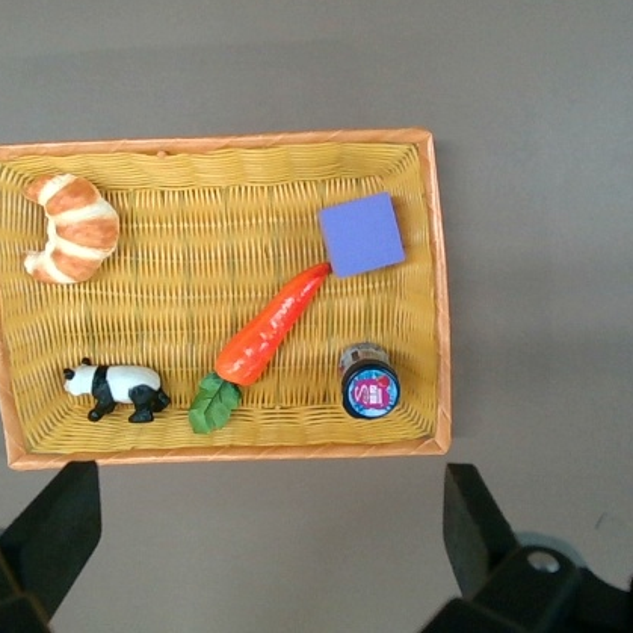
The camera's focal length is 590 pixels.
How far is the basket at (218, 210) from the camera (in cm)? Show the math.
Physical size ~ 27.8 cm
Edges: (205, 138), (219, 459)
Size in the image = sqrt((219 - 205)**2 + (459 - 138)**2) = 321 px
Distance from the camera = focal length * physical size / size in the image = 590 * 27.8 / 321 = 51.1 cm
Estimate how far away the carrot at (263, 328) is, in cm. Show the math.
Physical size ~ 11.9 cm
Edges: (229, 379), (303, 270)
Size in the image = sqrt((303 - 229)**2 + (379 - 270)**2) = 132 px
Distance from the camera = focal length * physical size / size in the image = 590 * 11.9 / 132 = 53.2 cm
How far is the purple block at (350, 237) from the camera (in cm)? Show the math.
Physical size ~ 6.4 cm
Edges: (325, 244), (398, 226)
Size in the image = sqrt((398 - 325)**2 + (244 - 226)**2) = 75 px
Distance from the camera = focal length * physical size / size in the image = 590 * 6.4 / 75 = 50.3 cm
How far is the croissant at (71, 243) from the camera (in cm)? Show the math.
Physical size ~ 9.5 cm
Edges: (70, 283), (73, 176)
Size in the image = sqrt((73 - 70)**2 + (283 - 176)**2) = 107 px
Distance from the camera = focal length * physical size / size in the image = 590 * 9.5 / 107 = 52.4 cm
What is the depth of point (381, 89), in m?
0.55
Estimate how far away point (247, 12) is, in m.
0.55
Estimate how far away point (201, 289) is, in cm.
56.3
